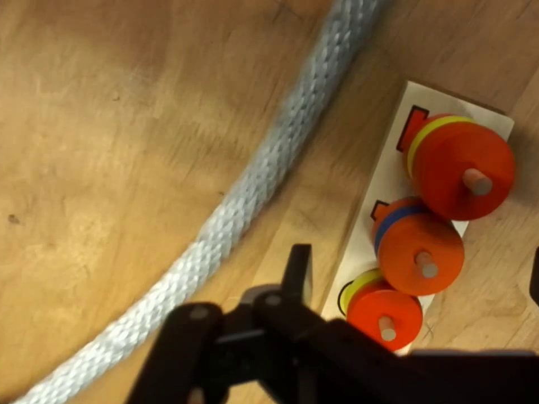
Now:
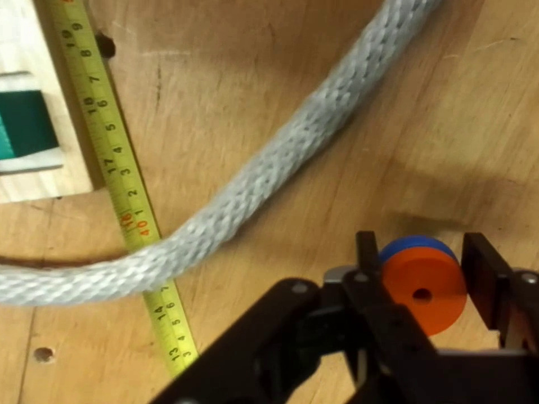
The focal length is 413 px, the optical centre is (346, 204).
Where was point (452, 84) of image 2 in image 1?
hidden
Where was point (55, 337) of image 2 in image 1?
out of view
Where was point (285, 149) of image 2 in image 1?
[86, 365]
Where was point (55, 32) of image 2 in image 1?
out of view
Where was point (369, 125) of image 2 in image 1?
hidden
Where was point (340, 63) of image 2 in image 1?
[135, 305]
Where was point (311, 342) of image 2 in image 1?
on the gripper
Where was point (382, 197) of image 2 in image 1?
hidden
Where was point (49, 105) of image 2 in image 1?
out of view
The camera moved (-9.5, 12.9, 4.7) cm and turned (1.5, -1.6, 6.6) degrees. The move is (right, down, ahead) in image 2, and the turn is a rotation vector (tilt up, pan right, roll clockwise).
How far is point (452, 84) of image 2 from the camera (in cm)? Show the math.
In image 1: hidden, so can't triangulate
Depth by eye: about 18.5 cm
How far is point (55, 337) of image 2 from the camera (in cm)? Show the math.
In image 1: out of view, so can't triangulate
Depth by eye: about 21.4 cm
